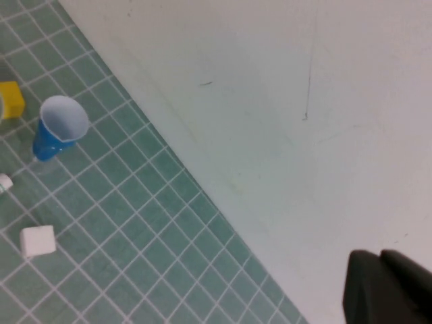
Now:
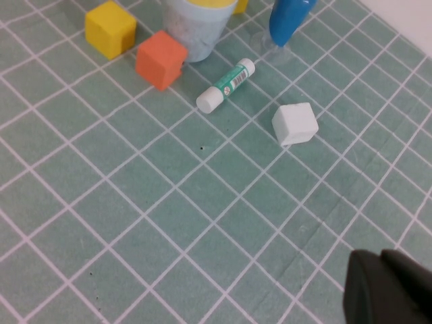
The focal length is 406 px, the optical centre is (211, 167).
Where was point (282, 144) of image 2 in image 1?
[25, 256]
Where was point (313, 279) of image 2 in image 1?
out of view
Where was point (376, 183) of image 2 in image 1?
[103, 289]
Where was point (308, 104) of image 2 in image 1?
[50, 226]
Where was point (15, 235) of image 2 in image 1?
out of view
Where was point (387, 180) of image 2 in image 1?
[112, 286]
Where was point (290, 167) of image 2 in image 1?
[26, 278]
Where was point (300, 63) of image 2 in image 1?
[65, 173]
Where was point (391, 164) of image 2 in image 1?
[121, 271]
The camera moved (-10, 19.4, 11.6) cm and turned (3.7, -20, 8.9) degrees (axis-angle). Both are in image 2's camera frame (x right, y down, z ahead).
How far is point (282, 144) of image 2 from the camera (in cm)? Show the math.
Same point in image 1: (25, 256)
Lens distortion: small
Without the rotation = (25, 256) rotated by (-3.7, 20, -8.9) degrees = (192, 291)
Shift in y = 291 - 144 = 147 px
Pixels from centre = 291 - 167 = 124 px
Depth = (focal length * move down - pixels from centre * move ahead) / shift = (406 * 19.4 - 124 * 11.6) / 147 = (7876.4 - 1438.4) / 147 = 6438 / 147 = 43.8 cm
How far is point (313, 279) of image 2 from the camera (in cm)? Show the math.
Same point in image 1: out of view, so can't triangulate
Estimated depth ≈ 37.7 cm
